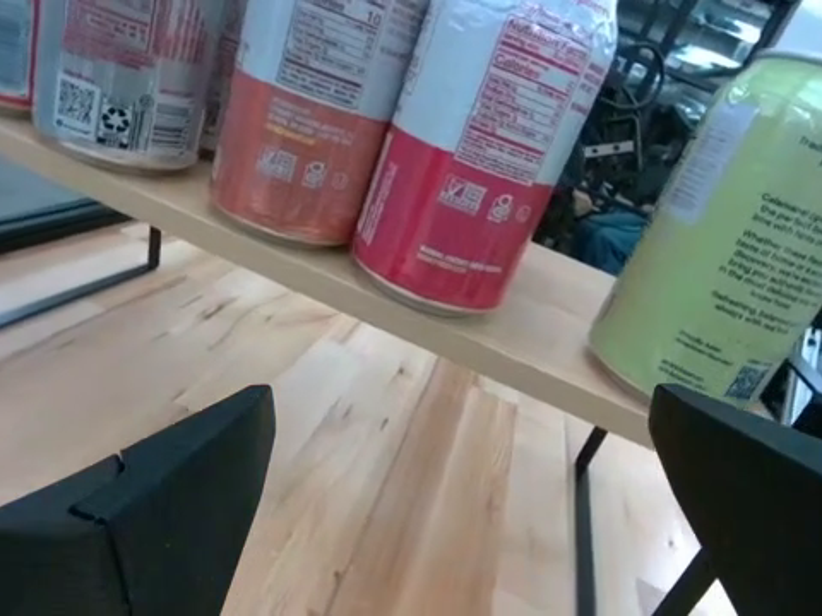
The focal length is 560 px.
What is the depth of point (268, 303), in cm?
51.1
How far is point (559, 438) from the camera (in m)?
0.471
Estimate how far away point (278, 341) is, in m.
0.459
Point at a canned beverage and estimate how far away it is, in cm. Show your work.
Position in the image: (326, 50)
Opposite edges: (233, 89), (386, 127)
Apparent size = sqrt((386 - 233)^2 + (127 - 89)^2) = 158 px
Real size ≈ 5.9 cm
Distance from the camera = focal length * real size / apparent size = 560 * 5.9 / 158 = 20.9 cm
